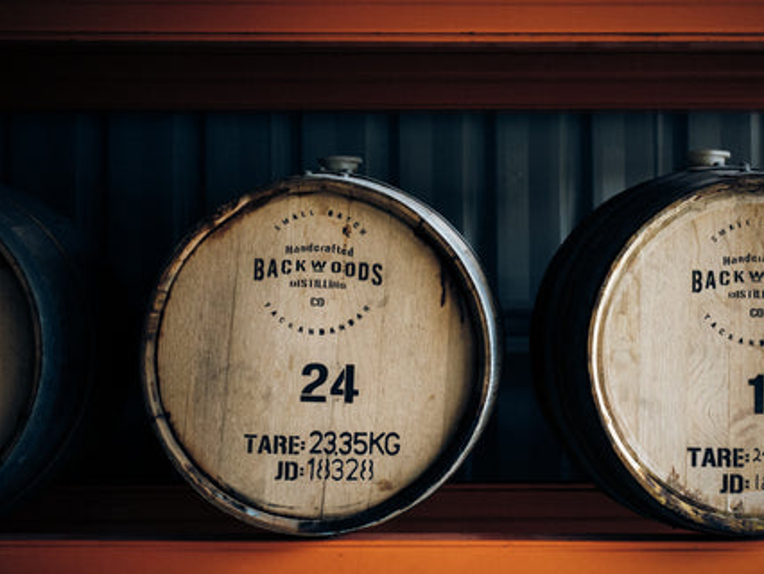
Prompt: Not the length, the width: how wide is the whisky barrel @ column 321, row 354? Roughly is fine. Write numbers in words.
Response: Forty-four centimetres.

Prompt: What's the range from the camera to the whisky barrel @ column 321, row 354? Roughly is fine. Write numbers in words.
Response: One hundred fourteen centimetres.

